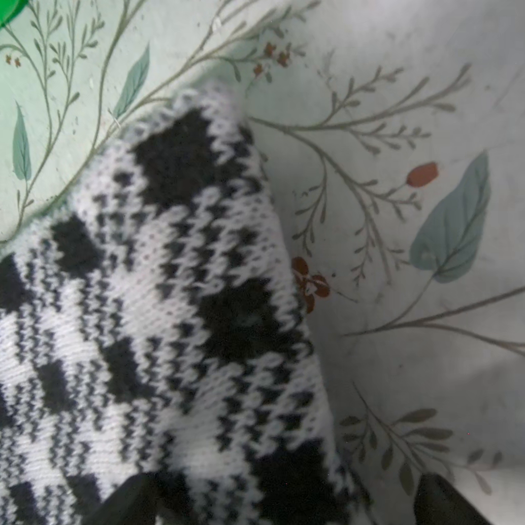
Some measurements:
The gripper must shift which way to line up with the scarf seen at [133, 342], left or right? left
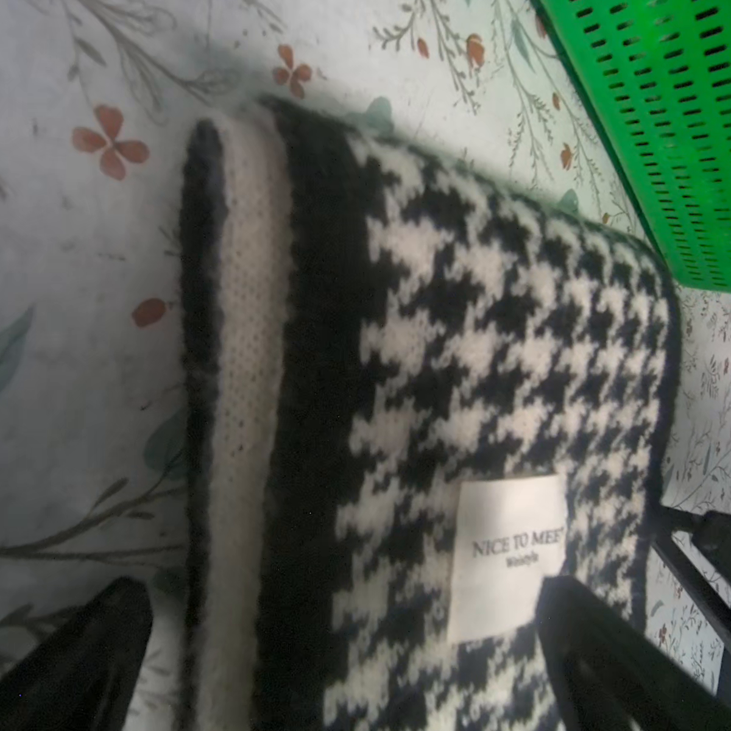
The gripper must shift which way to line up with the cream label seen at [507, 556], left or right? right
